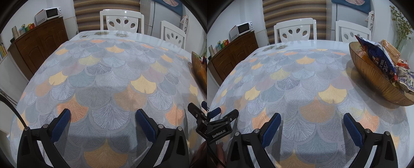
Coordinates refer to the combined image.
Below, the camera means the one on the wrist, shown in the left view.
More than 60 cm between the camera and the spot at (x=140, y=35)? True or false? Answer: false
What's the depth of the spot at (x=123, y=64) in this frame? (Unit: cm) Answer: about 17.5 cm
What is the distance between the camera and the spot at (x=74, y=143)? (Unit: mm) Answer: about 84 mm
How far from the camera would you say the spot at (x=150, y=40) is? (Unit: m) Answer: about 0.315 m
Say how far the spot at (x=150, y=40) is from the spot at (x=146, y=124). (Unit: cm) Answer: about 43.0 cm
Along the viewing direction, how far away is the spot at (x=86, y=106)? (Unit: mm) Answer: about 119 mm
